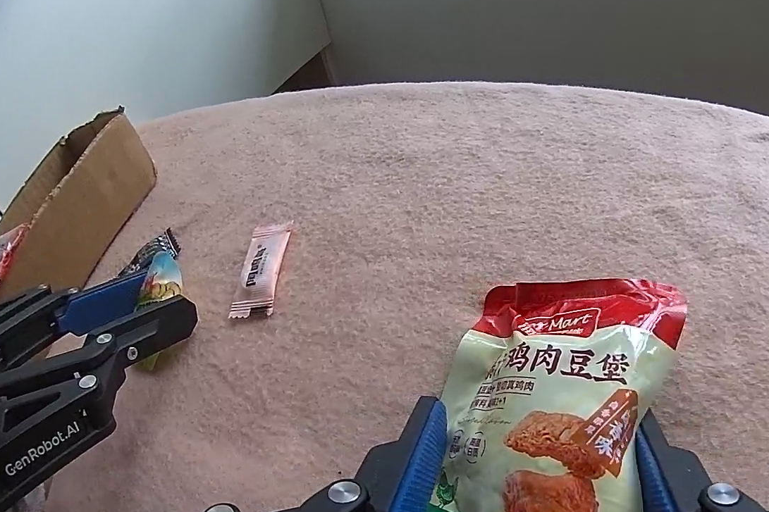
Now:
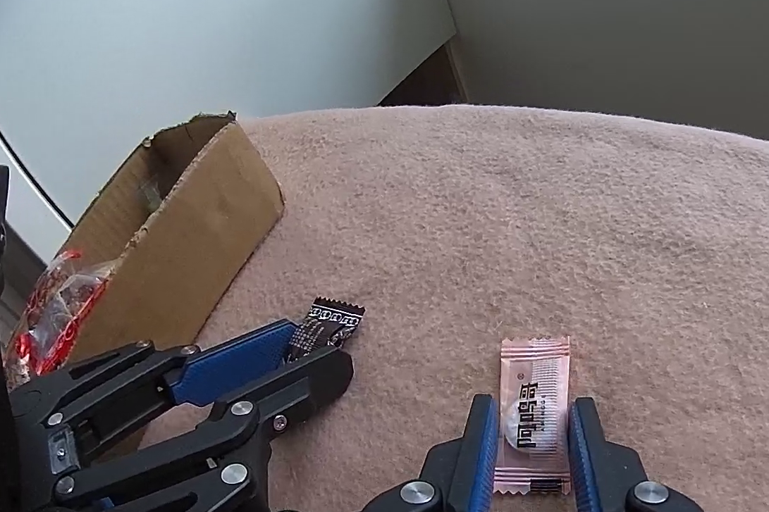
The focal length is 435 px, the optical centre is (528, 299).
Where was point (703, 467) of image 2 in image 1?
[370, 294]
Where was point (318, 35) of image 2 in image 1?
[204, 48]
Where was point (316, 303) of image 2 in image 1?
[163, 232]
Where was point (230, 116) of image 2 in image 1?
[120, 109]
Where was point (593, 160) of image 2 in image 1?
[356, 114]
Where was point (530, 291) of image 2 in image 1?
[287, 201]
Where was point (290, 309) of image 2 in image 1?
[149, 242]
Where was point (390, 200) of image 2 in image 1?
[221, 162]
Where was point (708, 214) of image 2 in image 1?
[424, 136]
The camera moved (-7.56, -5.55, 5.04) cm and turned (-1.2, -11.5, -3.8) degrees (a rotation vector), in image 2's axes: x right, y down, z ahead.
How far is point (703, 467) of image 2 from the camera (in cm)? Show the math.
Same point in image 1: (370, 294)
Lens distortion: too large to triangulate
Depth: about 10.9 cm
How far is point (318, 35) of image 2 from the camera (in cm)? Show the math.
Same point in image 1: (204, 48)
Lens distortion: too large to triangulate
Depth: about 40.1 cm
